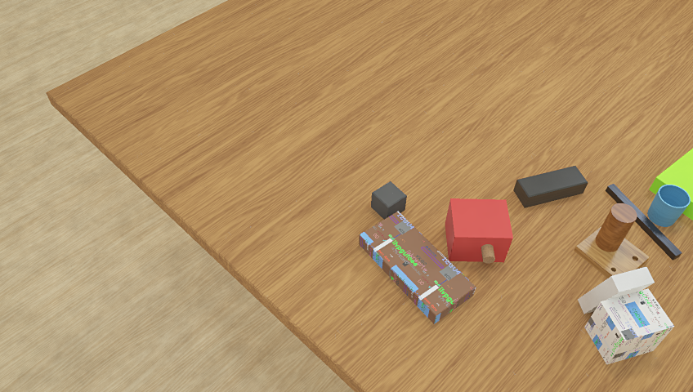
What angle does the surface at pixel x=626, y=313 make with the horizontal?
0 degrees
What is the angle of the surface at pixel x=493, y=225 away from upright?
90 degrees
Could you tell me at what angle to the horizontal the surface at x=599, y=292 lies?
90 degrees
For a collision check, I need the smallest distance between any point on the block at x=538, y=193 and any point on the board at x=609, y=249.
6.1 centimeters
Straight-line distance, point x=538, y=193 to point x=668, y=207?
16.7 centimeters
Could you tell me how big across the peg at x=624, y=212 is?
3.1 centimeters
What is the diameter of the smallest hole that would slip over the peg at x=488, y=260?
1.5 centimeters
